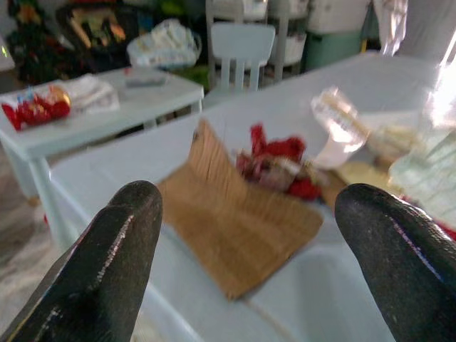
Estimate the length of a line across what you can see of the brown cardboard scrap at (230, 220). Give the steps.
Actual span ≈ 9.8 cm
Opposite edges: (172, 172), (283, 264)
Span in the image = √((283 − 172)² + (264 − 172)²) = 144 px
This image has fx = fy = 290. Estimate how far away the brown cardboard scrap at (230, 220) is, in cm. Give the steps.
Depth = focal length × actual span / span in the image = 290 × 9.8 / 144 = 19.7 cm
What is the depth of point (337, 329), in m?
0.139
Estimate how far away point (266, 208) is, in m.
0.182
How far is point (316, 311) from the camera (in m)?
0.146
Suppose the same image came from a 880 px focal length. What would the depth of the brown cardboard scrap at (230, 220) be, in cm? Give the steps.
Depth = focal length × actual span / span in the image = 880 × 9.8 / 144 = 59.9 cm
